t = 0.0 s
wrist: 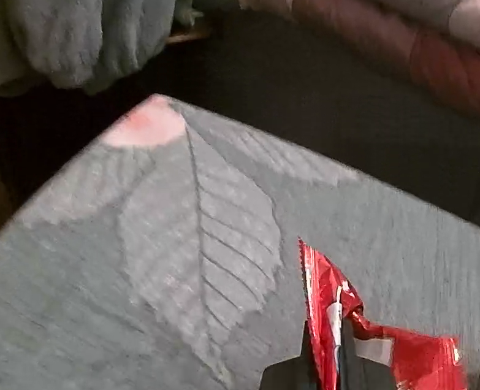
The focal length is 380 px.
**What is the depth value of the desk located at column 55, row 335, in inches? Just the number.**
6.0

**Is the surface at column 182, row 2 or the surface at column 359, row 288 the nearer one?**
surface at column 359, row 288

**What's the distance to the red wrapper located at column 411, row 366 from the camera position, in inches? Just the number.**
4.3

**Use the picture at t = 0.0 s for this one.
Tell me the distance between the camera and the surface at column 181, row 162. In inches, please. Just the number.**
9.9

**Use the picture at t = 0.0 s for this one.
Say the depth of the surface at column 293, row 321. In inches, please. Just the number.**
7.0

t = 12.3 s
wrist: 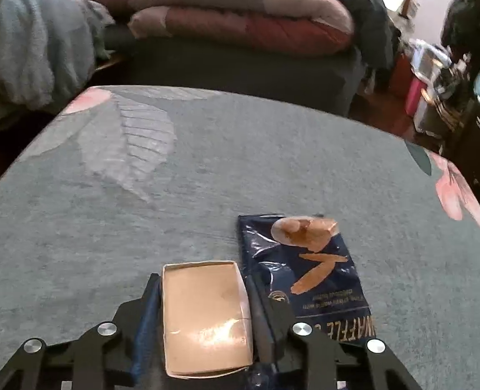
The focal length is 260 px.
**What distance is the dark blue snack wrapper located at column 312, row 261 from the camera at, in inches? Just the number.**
5.1

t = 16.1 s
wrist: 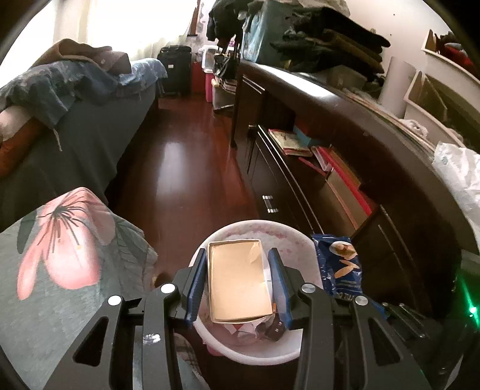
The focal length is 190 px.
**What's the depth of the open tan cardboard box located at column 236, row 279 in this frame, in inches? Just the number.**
4.0

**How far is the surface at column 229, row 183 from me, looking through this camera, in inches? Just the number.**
41.1

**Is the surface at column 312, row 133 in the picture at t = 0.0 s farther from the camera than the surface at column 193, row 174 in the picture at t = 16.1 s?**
no

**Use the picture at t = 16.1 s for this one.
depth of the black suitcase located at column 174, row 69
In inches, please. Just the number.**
69.3

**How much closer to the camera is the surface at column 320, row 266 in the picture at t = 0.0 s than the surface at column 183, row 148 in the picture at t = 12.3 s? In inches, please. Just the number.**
3.4

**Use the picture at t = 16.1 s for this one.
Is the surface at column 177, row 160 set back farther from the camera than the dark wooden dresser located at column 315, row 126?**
yes

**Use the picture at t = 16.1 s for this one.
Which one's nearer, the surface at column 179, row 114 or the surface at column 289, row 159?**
surface at column 289, row 159

